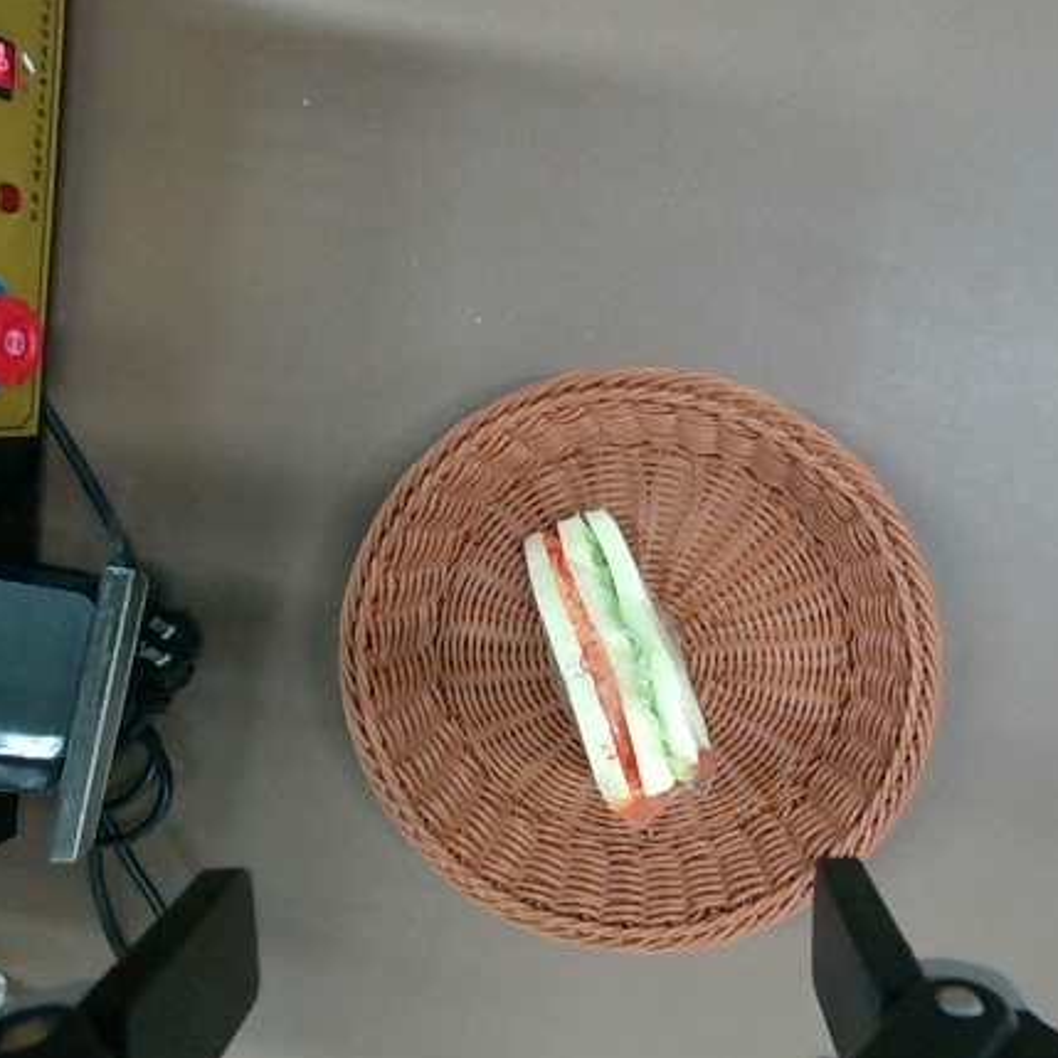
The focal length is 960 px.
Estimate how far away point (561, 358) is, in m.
0.495
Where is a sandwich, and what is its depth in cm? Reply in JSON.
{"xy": [617, 669], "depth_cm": 42.2}
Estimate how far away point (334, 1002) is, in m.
0.560
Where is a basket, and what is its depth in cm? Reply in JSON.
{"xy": [427, 694], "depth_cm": 50.5}
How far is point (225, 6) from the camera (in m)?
0.476
